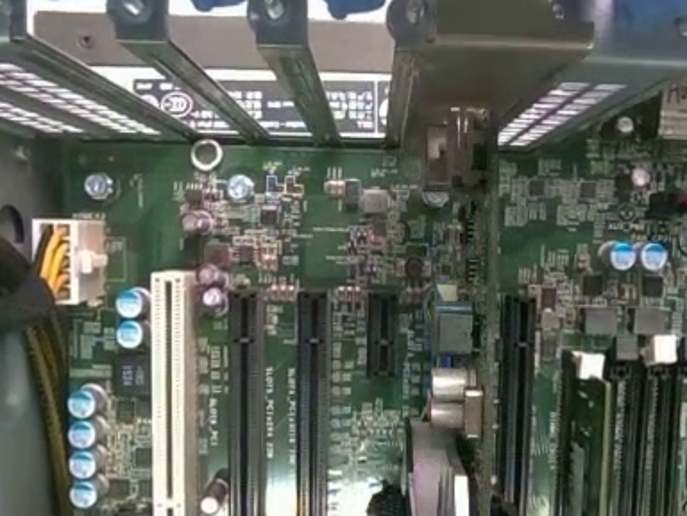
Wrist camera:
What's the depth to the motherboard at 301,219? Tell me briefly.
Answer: The range from the camera to the motherboard at 301,219 is 21 cm.
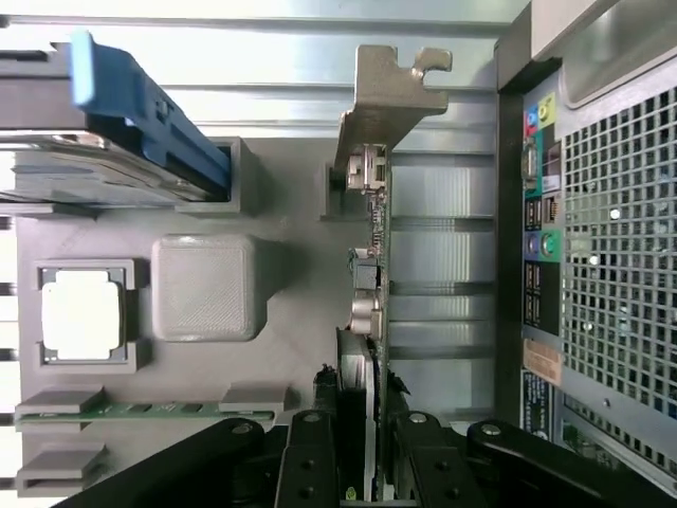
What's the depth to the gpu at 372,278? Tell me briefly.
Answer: The range from the camera to the gpu at 372,278 is 14 cm.
